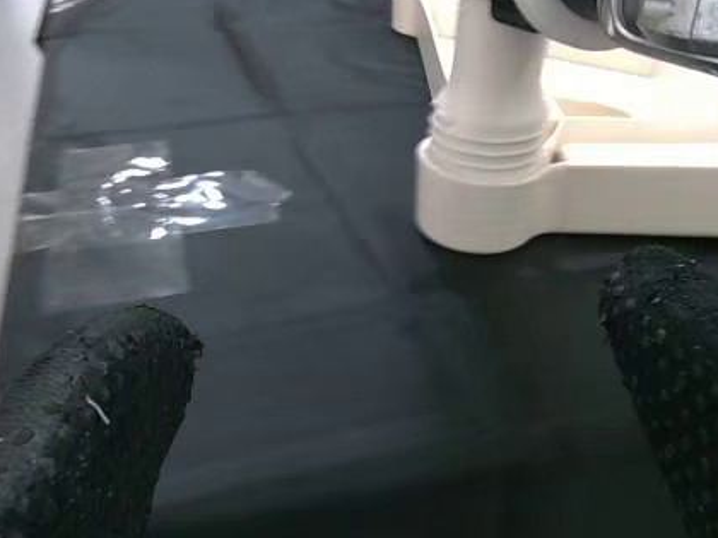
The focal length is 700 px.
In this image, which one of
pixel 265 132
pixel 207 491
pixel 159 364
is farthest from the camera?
pixel 265 132

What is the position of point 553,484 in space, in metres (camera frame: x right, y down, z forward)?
(0.063, 0.070, 0.232)

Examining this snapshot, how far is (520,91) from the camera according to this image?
0.269 m

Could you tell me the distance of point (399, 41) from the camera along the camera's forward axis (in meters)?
0.546

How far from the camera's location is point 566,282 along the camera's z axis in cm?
28.5

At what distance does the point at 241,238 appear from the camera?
0.307 meters

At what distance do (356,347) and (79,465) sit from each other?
0.186 metres

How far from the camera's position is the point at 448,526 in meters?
0.226

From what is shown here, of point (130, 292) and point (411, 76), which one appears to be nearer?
point (130, 292)

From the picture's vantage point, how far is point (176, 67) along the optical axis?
18.88 inches

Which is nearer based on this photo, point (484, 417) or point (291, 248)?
point (484, 417)

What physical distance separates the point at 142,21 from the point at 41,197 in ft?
0.933

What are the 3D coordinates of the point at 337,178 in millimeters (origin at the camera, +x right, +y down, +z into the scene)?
(-12, -45, 356)

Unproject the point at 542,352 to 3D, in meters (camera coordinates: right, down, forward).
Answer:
(0.064, 0.029, 0.251)

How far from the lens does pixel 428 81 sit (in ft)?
1.537

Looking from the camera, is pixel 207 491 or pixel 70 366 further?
pixel 207 491

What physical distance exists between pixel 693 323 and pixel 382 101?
0.378 meters

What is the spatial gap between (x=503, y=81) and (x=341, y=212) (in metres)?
0.099

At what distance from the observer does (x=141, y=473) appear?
82mm

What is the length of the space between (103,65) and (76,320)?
0.926 feet

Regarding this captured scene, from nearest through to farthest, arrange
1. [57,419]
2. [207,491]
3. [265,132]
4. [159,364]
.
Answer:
[57,419]
[159,364]
[207,491]
[265,132]

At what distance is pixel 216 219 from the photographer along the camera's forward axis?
0.319 meters

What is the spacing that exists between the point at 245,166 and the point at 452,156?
12.6 centimetres
